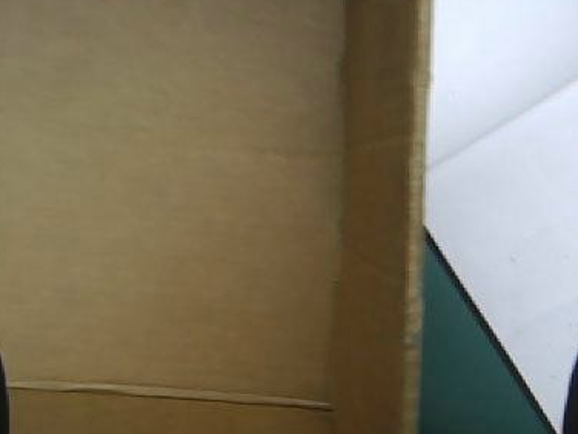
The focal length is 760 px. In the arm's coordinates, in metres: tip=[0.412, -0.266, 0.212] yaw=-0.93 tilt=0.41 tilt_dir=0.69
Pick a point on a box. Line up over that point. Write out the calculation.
Box: pixel (103, 100)
Where the gripper would land: (286, 303)
Error right in the picture ~ -0.064 m
Error up in the picture ~ 0.068 m
Picture right, in the arm's axes = (cos(yaw), sin(yaw)) = (cos(-0.93), sin(-0.93)) = (0.598, -0.802)
Picture up, in the arm's axes = (-sin(yaw), cos(yaw)) = (0.802, 0.598)
Move = error right * picture right + error up * picture up = -0.064 * (0.598, -0.802) + 0.068 * (0.802, 0.598) = (0.016, 0.092) m
Target = tip + move = (0.412, -0.266) + (0.016, 0.092) = (0.428, -0.174) m
Distance to move = sqrt(0.016**2 + 0.092**2) = 0.093 m
Lined up to begin with (within 0.02 m)? 0.093 >= 0.02, so no
